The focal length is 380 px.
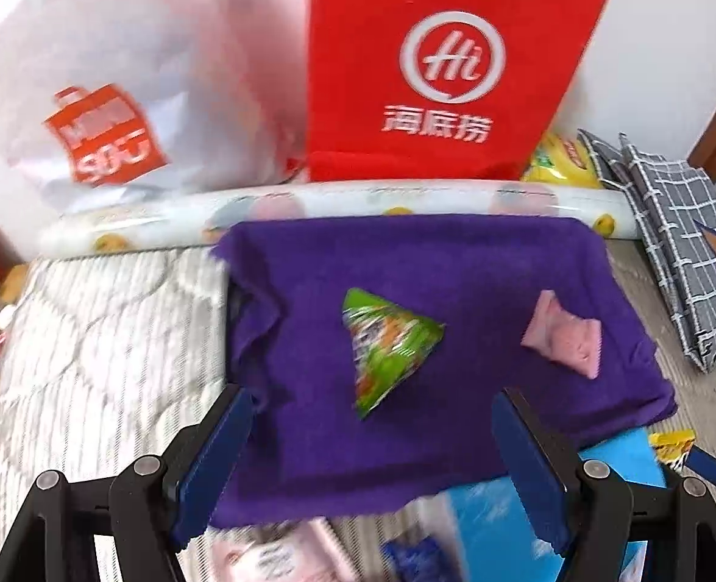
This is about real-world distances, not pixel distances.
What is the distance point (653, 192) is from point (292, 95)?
1.373 feet

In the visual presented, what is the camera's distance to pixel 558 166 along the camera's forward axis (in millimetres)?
377

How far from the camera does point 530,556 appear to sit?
0.453 feet

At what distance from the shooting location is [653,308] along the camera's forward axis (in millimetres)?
329

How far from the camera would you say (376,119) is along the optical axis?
29.9 centimetres

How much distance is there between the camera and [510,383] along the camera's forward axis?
25.7cm

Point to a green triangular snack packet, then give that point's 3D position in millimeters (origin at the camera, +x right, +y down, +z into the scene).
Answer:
(386, 350), at (17, 35, 218)

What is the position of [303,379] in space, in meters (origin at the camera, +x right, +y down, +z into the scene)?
(-0.037, 0.059, 0.246)

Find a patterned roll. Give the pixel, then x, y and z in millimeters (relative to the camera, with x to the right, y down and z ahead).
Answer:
(304, 209), at (-42, -63, 288)

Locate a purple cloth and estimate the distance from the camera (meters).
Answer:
(426, 304), 0.292 meters

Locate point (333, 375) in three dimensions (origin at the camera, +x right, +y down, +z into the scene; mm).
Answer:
(-17, 57, 250)

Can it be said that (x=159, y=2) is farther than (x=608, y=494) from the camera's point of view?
Yes

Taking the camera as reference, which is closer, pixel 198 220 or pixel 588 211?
pixel 198 220

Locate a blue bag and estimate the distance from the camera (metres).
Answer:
(498, 542), 0.144 metres

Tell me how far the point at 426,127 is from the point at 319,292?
172 millimetres

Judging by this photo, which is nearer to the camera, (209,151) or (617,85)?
(209,151)

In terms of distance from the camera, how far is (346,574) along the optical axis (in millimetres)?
174

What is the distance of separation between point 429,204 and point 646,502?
278 millimetres

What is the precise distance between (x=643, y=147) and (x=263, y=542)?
0.72m

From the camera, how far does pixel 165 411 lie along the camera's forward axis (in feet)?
0.74

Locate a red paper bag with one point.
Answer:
(438, 48)

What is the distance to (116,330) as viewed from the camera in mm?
253

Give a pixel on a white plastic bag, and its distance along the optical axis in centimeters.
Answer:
(109, 60), 17.0 centimeters
